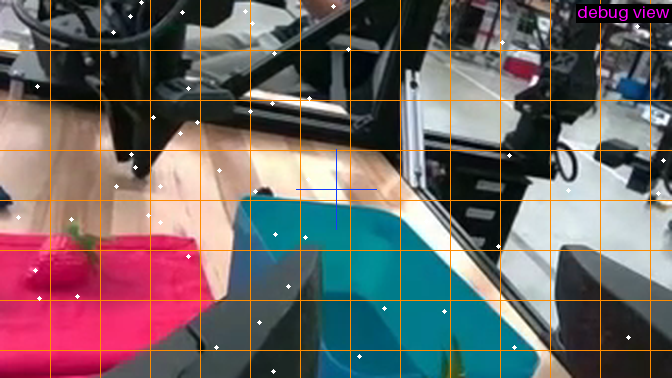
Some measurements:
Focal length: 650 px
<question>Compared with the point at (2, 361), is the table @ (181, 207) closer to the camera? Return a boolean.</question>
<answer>False</answer>
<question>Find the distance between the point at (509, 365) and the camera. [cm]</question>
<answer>Approx. 35.5 cm</answer>
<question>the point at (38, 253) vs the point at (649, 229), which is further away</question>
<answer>The point at (649, 229)</answer>
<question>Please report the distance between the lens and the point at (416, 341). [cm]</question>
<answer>Approx. 44.0 cm</answer>
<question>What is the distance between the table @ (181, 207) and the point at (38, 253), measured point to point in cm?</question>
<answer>Approx. 15.5 cm</answer>
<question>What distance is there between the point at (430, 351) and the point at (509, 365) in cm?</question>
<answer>Approx. 8.0 cm</answer>
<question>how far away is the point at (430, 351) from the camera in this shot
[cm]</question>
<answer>Approx. 42.8 cm</answer>
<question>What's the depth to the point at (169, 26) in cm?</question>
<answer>Approx. 46.4 cm</answer>
